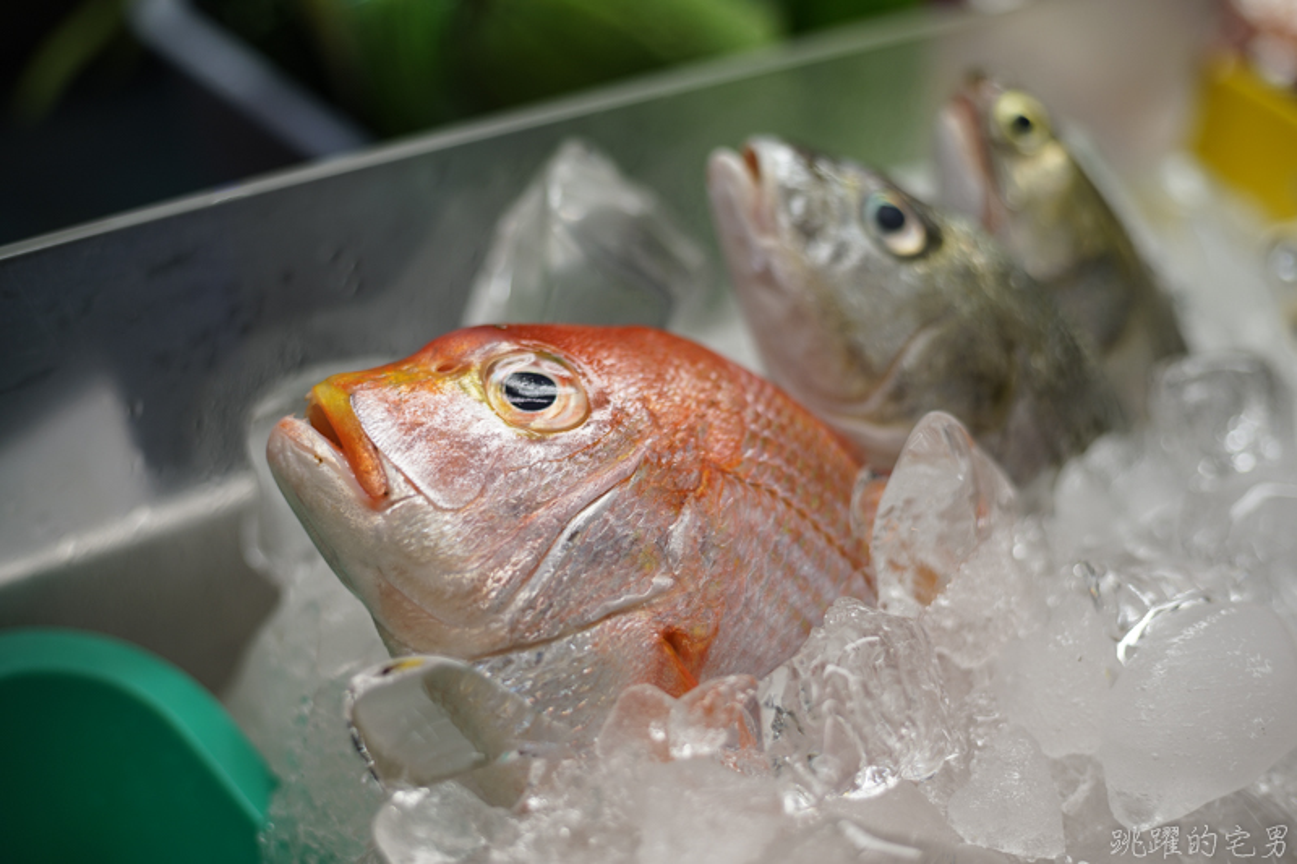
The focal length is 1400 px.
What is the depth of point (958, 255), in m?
0.29
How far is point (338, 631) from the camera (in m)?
0.25
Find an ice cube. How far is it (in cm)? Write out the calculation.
Pixel: (587, 250)
Opposite edges: (487, 256), (697, 247)
Size in the image = √((697 − 487)² + (256 − 247)²) = 210 px
Real size ≈ 4.6 cm
Distance = focal length × real size / size in the image = 1400 × 4.6 / 210 = 30.7 cm
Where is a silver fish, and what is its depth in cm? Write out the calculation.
Pixel: (897, 313)
Opposite edges: (709, 183), (1091, 440)
Size in the image = √((1091 − 709)² + (440 − 183)²) = 460 px
Real size ≈ 9.3 cm
Distance = focal length × real size / size in the image = 1400 × 9.3 / 460 = 28.3 cm
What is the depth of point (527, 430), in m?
0.21
